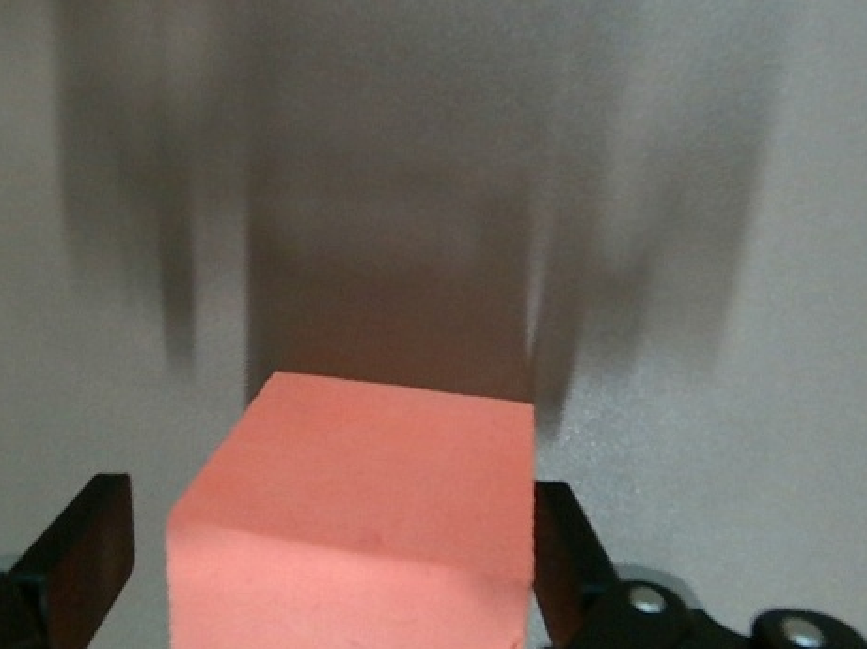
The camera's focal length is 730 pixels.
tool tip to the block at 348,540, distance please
approx. 1.9 inches
